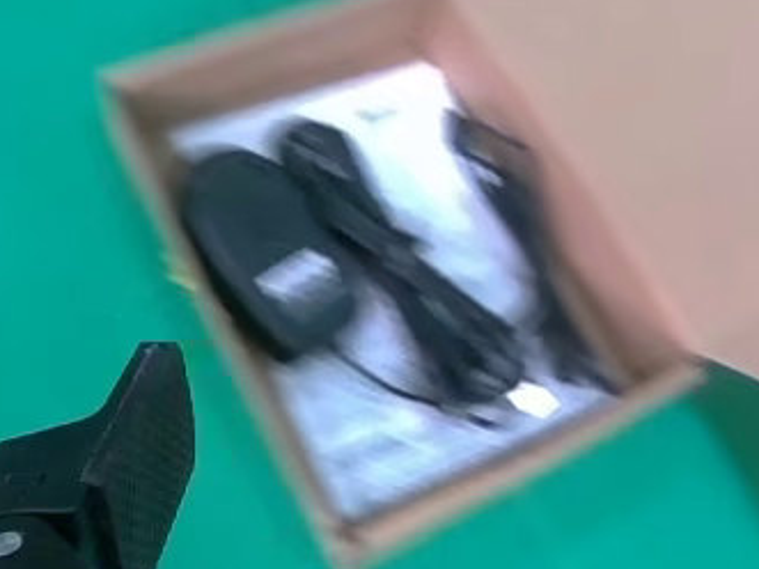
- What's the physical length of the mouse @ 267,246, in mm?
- 103 mm
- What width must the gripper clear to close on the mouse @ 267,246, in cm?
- 5.5 cm
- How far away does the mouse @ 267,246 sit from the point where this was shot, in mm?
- 447 mm
